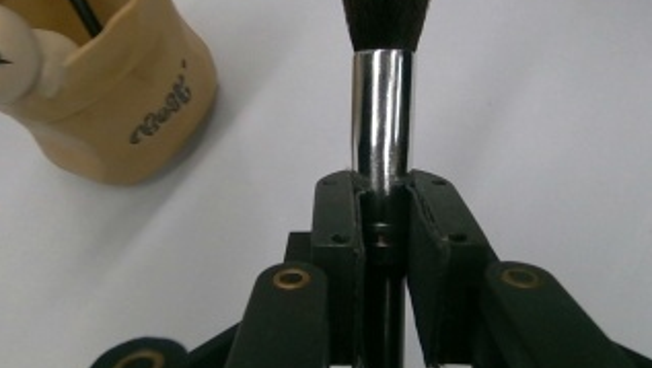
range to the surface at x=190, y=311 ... 18.8 centimetres
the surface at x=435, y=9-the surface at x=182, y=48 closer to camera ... The surface at x=182, y=48
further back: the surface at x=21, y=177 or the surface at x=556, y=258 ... The surface at x=21, y=177
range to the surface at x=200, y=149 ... 21.2 centimetres
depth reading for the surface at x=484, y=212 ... 18.9 centimetres
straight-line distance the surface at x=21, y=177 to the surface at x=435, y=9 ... 21.9 centimetres
